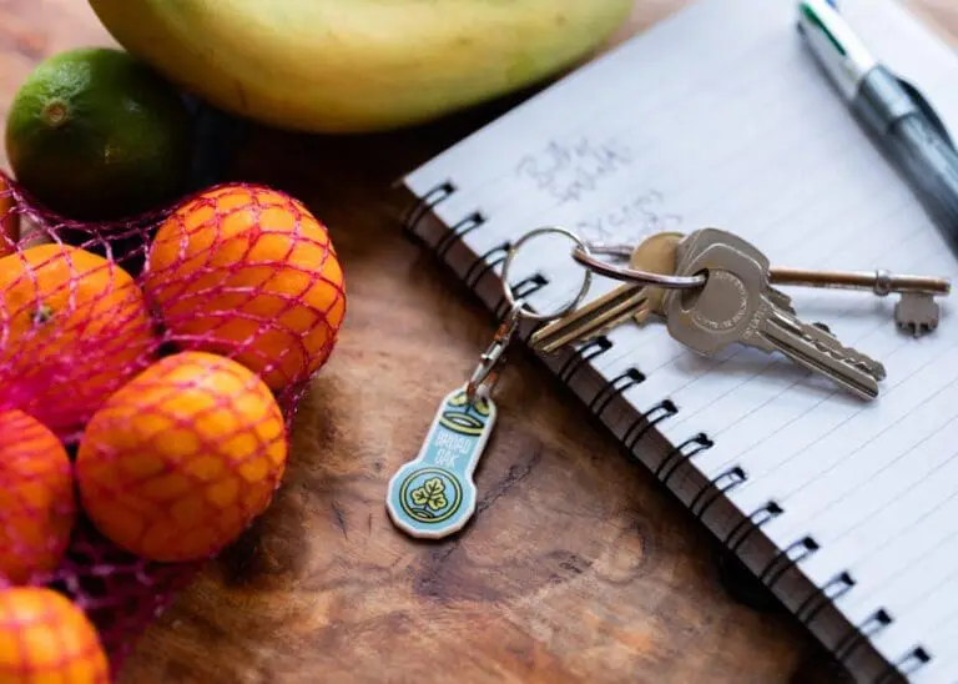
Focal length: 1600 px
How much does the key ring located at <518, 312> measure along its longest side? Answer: Estimated 5.3 centimetres.
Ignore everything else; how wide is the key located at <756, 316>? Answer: That'd be about 2.7 centimetres.
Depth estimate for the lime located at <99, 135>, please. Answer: 41.8 centimetres or so.
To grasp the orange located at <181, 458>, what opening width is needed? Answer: I'd put it at 4.9 centimetres.
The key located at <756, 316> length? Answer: close to 6.0 centimetres
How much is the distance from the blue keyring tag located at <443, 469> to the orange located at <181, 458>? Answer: That's roughly 8.2 centimetres.
